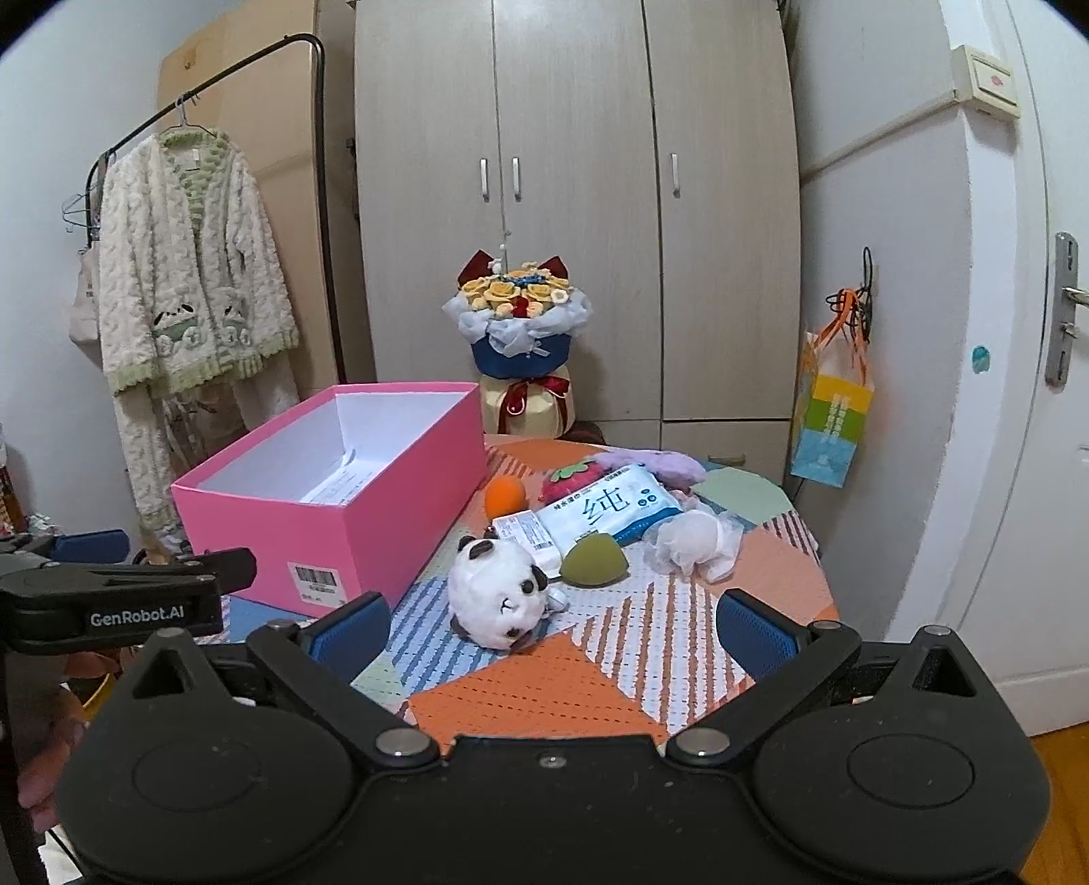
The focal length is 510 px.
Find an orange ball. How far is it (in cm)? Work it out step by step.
Location: (504, 493)
Edges: (484, 500), (525, 489)
Apparent size = √((525 − 484)² + (500 − 489)²) = 42 px
Physical size ≈ 4.2 cm
Distance from the camera = focal length × physical size ÷ apparent size = 510 × 4.2 ÷ 42 = 51.0 cm
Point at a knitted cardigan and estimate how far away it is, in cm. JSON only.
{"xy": [194, 306], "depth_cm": 88.8}
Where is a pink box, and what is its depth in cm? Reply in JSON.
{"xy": [368, 499], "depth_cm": 33.6}
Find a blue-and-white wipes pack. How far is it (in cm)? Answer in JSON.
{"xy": [625, 502], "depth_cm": 44.8}
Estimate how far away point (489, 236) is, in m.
1.039
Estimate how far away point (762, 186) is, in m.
0.943
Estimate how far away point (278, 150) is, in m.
1.023
